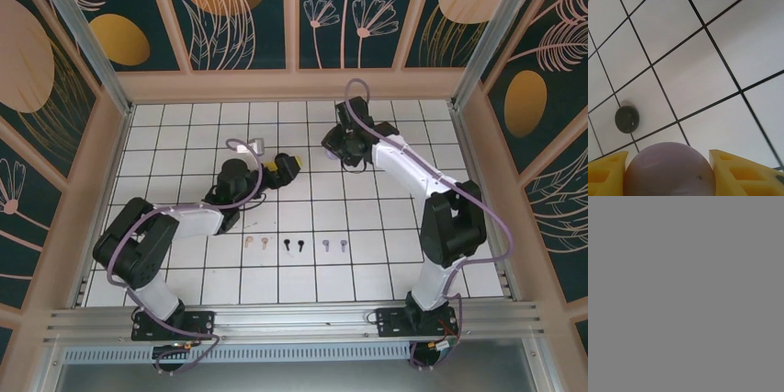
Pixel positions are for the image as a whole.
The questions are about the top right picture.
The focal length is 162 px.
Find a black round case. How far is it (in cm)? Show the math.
Pixel: (626, 119)
Opposite edges: (627, 105), (627, 133)
Size in the image = 133 - 105 = 28 px
Real size ~ 4.8 cm
Distance from the camera = focal length * real size / size in the image = 162 * 4.8 / 28 = 27.8 cm
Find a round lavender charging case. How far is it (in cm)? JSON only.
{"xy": [669, 171], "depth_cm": 7.8}
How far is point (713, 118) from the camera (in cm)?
22.2
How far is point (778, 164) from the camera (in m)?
0.188
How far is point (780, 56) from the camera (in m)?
0.180
